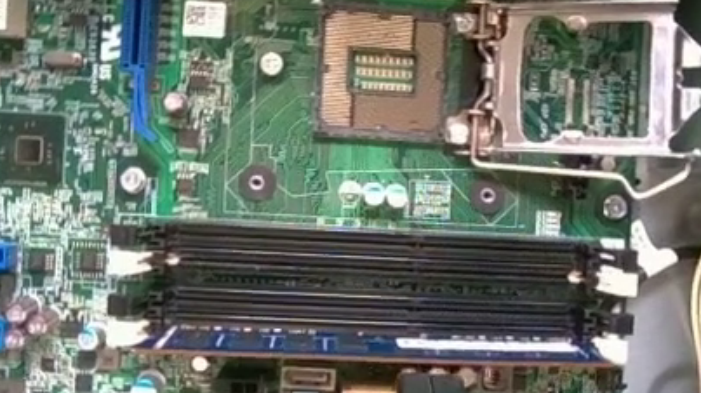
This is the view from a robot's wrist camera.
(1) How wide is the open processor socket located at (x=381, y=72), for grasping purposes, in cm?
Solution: 4.0 centimetres
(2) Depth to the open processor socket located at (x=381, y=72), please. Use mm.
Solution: 221 millimetres
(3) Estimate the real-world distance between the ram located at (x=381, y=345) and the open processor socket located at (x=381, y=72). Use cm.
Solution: 8.6 centimetres
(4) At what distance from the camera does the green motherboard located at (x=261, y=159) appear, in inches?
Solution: 8.7 inches
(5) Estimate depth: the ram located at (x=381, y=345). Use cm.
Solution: 20.5 centimetres
